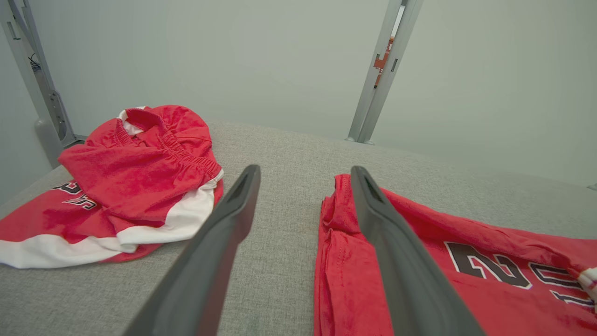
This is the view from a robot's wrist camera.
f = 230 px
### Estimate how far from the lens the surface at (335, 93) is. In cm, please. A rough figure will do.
69 centimeters.

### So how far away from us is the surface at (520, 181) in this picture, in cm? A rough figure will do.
42 centimeters.

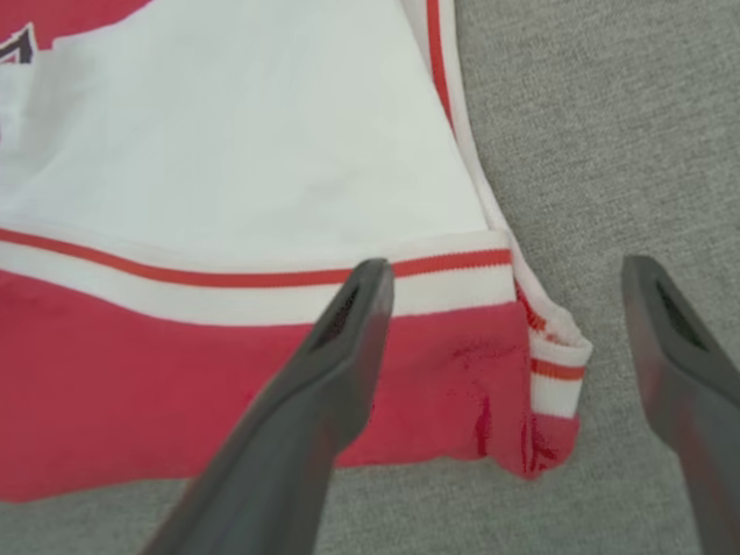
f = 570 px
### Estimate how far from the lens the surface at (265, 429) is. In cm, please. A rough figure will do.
7 centimeters.

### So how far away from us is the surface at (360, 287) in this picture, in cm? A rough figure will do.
10 centimeters.

